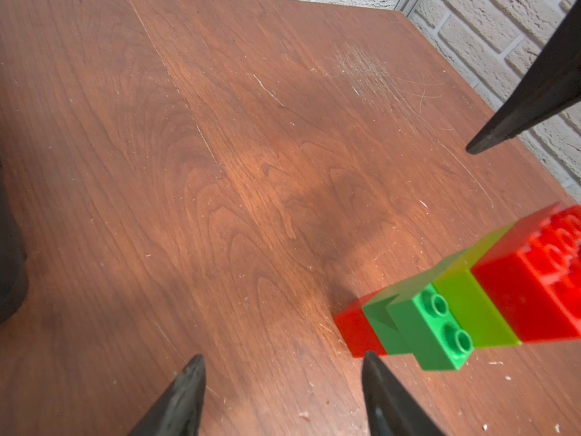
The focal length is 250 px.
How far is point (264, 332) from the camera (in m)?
0.178
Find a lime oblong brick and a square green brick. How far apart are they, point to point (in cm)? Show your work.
Lime oblong brick: pixel (479, 317), depth ~ 10.7 cm
Square green brick: pixel (441, 345), depth ~ 10.6 cm
Difference in the image plane ~ 2.0 cm
Depth difference = 10.7 - 10.6 = 0.1 cm
Straight-line distance = sqrt(difference in the image plane**2 + depth difference**2) = sqrt(2.0**2 + 0.1**2) = 2.0 cm
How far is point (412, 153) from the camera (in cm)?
33.7
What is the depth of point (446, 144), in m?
0.379
